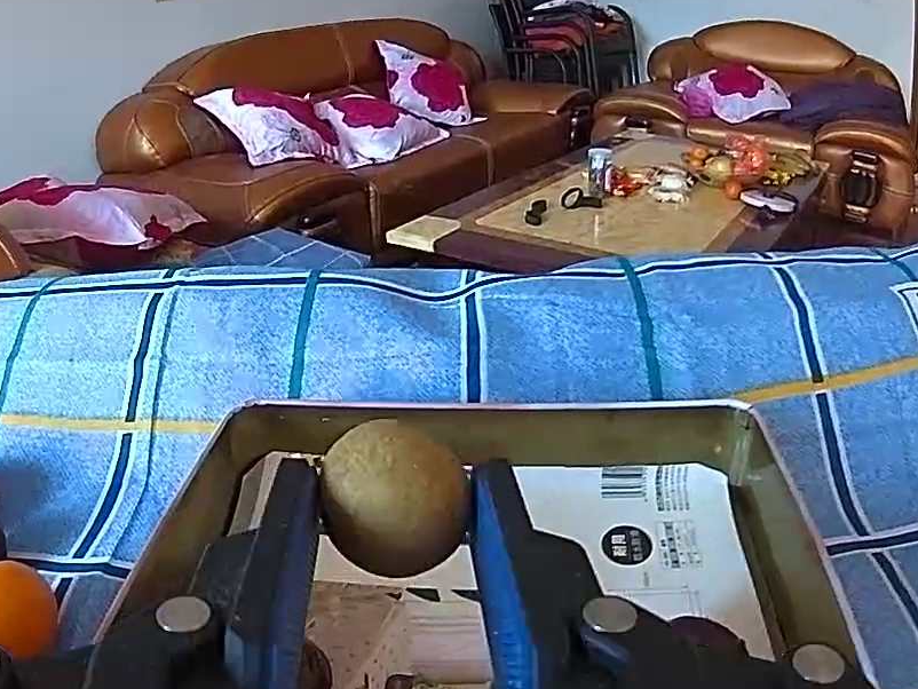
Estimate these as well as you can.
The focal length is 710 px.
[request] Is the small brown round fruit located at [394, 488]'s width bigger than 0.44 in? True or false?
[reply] True.
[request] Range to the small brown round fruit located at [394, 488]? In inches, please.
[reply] 4.3
